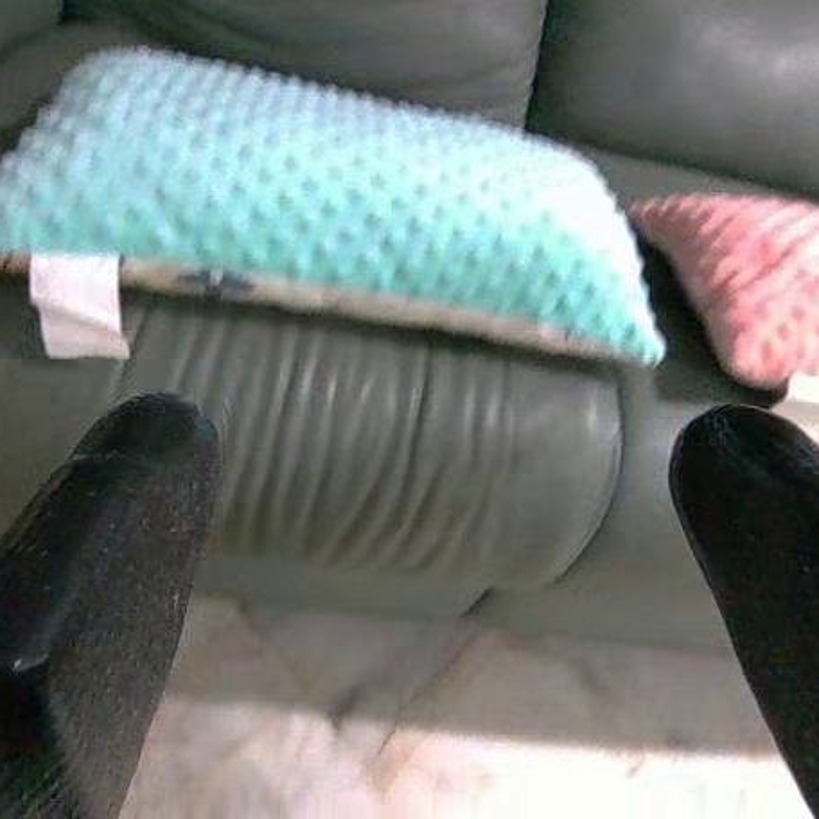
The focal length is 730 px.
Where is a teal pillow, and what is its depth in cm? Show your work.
Location: (304, 202)
Endpoints: (12, 149), (636, 244)
Size in pixels = √((636 - 12)² + (244 - 149)²) = 631 px
True size ≈ 39.9 cm
Distance from the camera = focal length × true size / size in pixels = 730 × 39.9 / 631 = 46.2 cm
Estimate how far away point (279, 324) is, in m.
0.456
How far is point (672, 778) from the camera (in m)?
0.776
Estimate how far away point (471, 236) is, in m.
0.448
